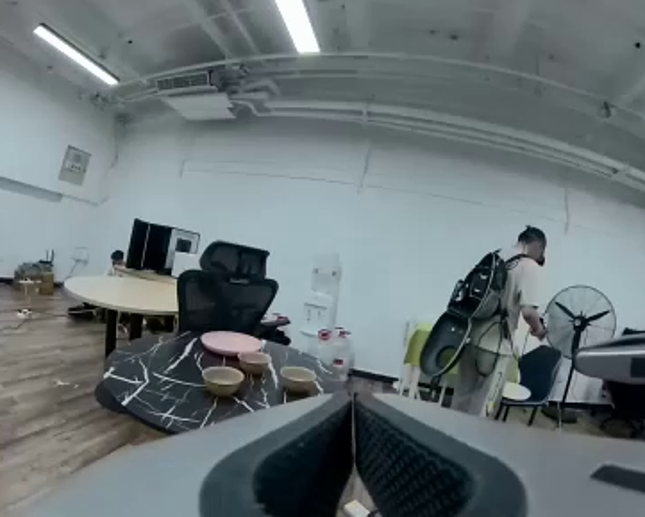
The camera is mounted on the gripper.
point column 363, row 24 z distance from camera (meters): 2.2
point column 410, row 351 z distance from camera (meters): 2.1
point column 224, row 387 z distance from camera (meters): 0.7
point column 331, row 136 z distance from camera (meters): 3.1
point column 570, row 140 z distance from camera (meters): 2.2
